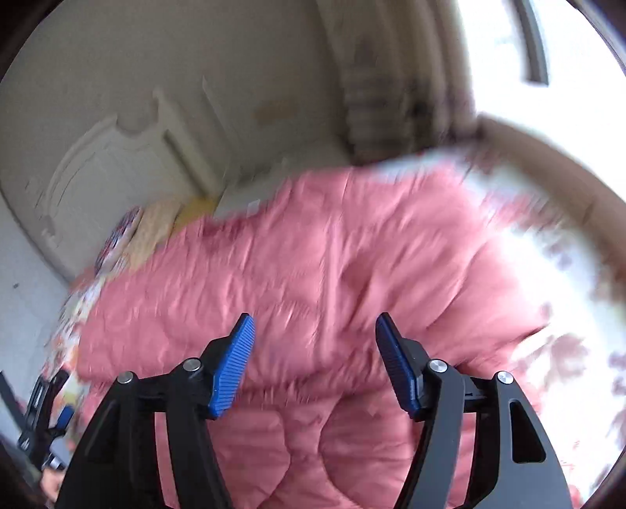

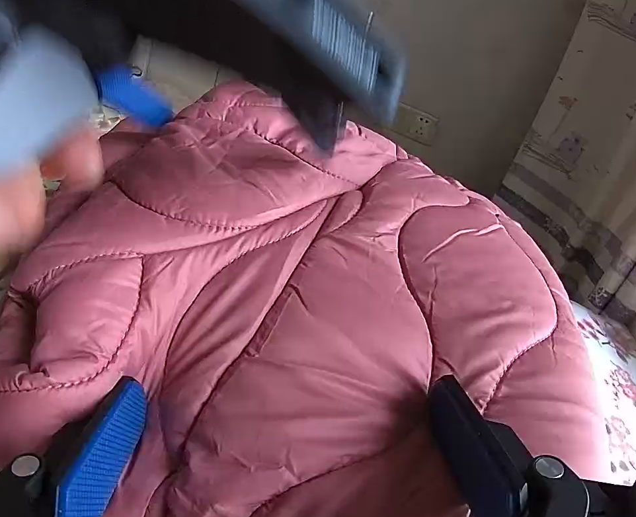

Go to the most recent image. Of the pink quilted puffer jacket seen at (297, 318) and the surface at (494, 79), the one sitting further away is the surface at (494, 79).
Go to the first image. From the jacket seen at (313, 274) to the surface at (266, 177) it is 761 mm.
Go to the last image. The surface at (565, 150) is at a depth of 747 mm.
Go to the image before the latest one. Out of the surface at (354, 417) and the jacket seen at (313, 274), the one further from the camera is the jacket seen at (313, 274).
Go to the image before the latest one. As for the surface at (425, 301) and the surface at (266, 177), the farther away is the surface at (266, 177).
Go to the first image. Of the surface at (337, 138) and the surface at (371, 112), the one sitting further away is the surface at (337, 138).
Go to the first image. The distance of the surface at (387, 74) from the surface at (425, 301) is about 642 mm.
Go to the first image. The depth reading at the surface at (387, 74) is 488 mm.
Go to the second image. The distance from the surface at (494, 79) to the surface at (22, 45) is 1163 mm.
